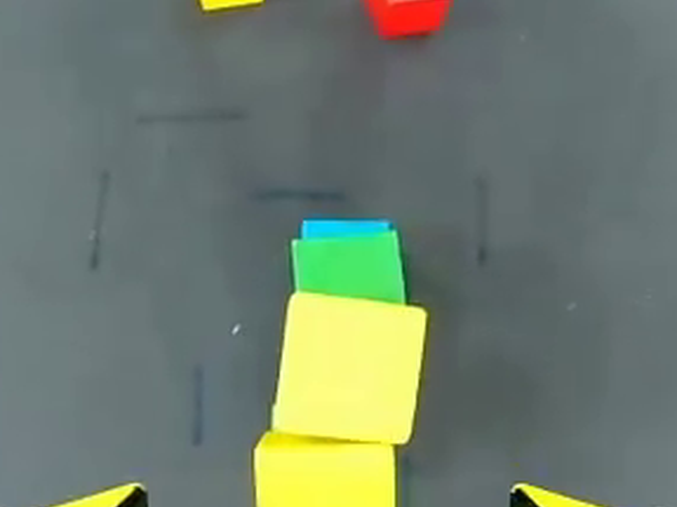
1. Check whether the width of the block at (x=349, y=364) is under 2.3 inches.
yes
